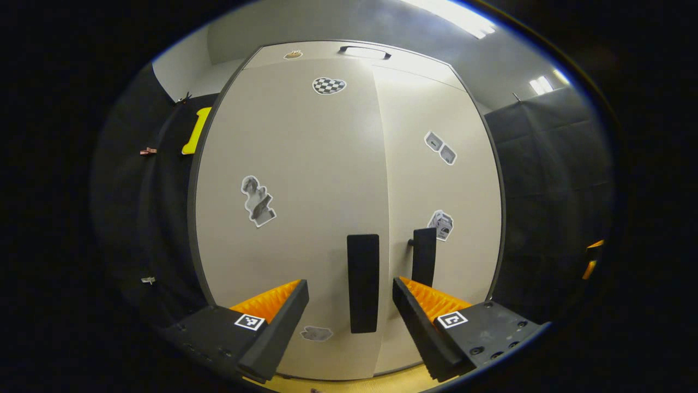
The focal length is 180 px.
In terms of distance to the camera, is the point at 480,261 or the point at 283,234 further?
the point at 480,261

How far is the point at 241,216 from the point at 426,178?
0.834 ft

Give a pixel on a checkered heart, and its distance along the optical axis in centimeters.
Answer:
[329,85], 22.4 centimeters

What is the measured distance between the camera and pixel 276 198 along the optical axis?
195 mm

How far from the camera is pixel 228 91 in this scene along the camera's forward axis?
7.73 inches

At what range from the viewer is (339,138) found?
0.707 ft

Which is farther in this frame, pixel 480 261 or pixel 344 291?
pixel 480 261

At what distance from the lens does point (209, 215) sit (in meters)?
0.18

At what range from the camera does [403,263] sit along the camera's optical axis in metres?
0.21

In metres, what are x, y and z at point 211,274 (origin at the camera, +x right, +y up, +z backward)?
(-0.188, -0.116, -0.163)

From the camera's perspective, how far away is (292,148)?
20.4 centimetres

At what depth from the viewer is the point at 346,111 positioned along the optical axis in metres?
0.22

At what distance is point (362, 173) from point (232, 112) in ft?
0.77

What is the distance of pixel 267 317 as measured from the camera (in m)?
0.07

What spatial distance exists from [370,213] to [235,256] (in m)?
0.18

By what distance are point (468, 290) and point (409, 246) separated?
0.19m

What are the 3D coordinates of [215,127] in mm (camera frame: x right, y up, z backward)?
(-206, 128, -187)
